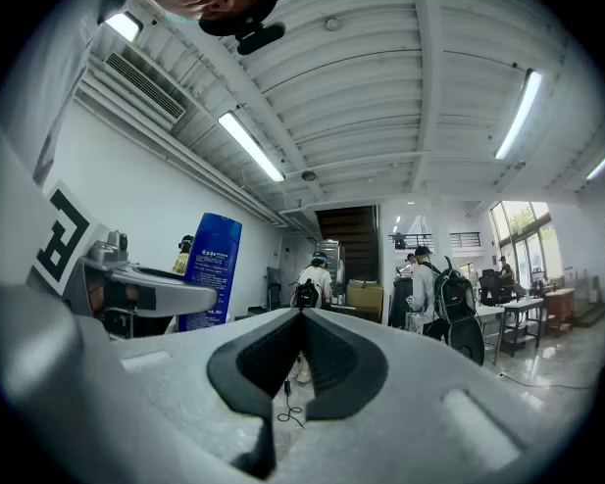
Between the point at [304, 154] and the bottle seen at [210, 267], the more distant from the lens is the point at [304, 154].
The depth at the point at [302, 216] is 3.72m.
The camera sees the point at [227, 127] at a depth of 1.25m.
